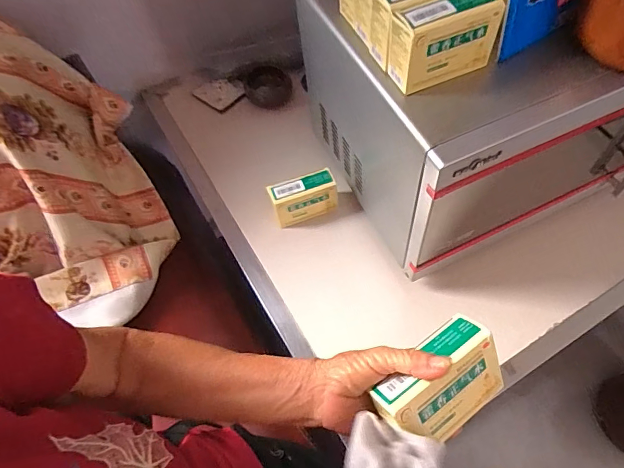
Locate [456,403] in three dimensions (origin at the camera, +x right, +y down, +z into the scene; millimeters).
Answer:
(115, 135, 309)

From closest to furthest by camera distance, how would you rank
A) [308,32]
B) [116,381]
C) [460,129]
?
[116,381]
[460,129]
[308,32]

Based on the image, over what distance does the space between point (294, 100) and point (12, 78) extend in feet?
1.74

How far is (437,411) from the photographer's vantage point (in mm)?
299

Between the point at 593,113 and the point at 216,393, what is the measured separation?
1.599ft

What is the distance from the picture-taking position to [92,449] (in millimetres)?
269

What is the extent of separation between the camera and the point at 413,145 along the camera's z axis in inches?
25.84

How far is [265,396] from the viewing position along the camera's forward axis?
0.33 meters

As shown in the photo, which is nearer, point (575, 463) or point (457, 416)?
point (457, 416)

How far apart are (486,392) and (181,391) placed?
0.829ft

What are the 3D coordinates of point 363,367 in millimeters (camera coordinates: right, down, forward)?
(41, 103, 309)

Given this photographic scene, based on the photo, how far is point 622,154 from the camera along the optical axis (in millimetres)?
632

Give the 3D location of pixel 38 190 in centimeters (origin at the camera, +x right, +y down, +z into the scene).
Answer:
(-34.8, -5.1, 60.4)

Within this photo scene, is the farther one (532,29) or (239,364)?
(532,29)

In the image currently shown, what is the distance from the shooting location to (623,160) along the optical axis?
2.081 feet

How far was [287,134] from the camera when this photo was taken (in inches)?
33.41

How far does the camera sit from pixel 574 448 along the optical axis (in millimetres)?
982

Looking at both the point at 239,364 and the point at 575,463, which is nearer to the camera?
the point at 239,364

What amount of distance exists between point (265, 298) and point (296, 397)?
13.89 inches

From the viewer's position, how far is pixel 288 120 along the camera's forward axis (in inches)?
33.80

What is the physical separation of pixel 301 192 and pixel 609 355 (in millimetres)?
931

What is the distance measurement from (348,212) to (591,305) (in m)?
0.42

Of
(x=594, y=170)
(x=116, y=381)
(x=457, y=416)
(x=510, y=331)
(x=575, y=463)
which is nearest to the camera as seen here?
(x=457, y=416)
